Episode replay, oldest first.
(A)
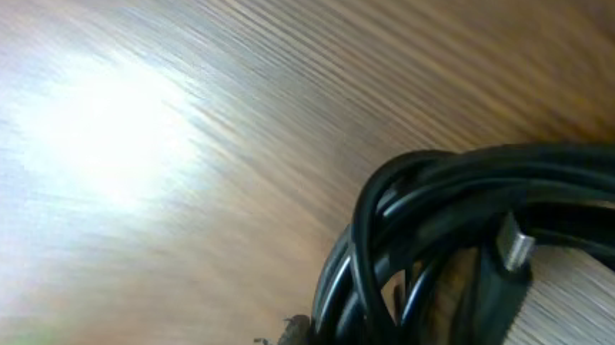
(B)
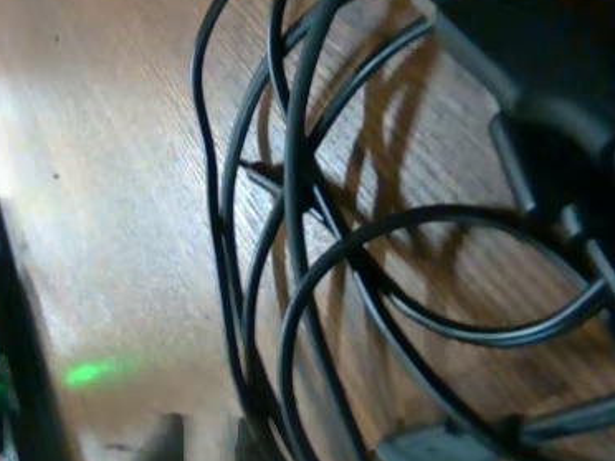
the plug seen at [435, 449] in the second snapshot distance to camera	11.0 centimetres
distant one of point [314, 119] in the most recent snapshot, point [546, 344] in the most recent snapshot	point [314, 119] in the most recent snapshot
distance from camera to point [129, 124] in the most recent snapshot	22.5 centimetres
